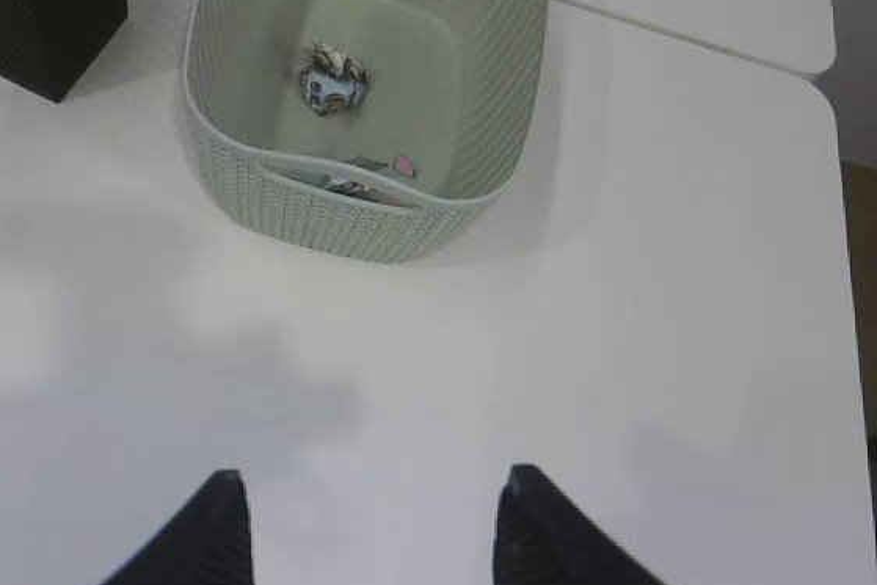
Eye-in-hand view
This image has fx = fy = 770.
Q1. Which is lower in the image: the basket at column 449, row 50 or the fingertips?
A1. The fingertips are lower in the image.

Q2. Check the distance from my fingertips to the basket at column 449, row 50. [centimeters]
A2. Roughly 39.4 cm.

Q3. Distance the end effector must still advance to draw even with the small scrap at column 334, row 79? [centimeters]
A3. Something like 34.1 cm.

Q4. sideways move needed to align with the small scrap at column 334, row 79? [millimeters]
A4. 13 mm left, approximately.

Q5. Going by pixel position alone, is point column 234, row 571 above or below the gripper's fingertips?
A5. Point column 234, row 571 appears below the gripper's fingertips in the photo.

